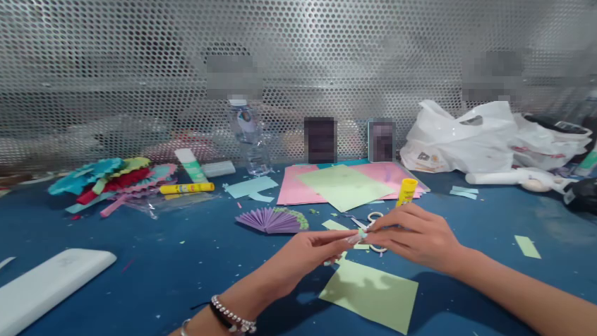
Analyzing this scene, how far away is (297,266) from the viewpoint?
0.694 ft

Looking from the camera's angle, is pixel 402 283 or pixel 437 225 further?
pixel 402 283

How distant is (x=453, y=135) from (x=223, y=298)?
20.77 inches

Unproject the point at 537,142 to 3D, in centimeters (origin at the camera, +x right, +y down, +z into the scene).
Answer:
(56.8, -8.7, 45.0)

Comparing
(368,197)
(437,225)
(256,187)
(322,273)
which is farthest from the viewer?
(256,187)

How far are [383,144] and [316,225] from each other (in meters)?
0.375

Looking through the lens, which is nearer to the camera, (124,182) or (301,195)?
(301,195)

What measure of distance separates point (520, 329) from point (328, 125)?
0.608m

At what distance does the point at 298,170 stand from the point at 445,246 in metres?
0.460

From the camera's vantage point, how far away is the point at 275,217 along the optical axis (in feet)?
1.309

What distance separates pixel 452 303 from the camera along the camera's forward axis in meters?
0.206

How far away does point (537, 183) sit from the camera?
1.321 ft

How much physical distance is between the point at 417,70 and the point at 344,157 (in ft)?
2.443

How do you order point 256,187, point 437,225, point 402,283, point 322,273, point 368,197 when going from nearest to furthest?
point 437,225 < point 402,283 < point 322,273 < point 368,197 < point 256,187

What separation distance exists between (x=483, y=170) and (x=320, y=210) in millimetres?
424

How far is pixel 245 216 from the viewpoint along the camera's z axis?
421mm

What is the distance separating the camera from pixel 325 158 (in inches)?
25.22

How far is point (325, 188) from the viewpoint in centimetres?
50.1

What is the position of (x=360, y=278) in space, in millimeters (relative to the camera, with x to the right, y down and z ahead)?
(79, 192, 260)

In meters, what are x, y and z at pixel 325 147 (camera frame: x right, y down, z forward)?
(0.079, -0.075, 0.638)

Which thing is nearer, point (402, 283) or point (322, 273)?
point (402, 283)

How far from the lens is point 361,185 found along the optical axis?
492 mm

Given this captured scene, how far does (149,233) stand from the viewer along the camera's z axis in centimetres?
41.6
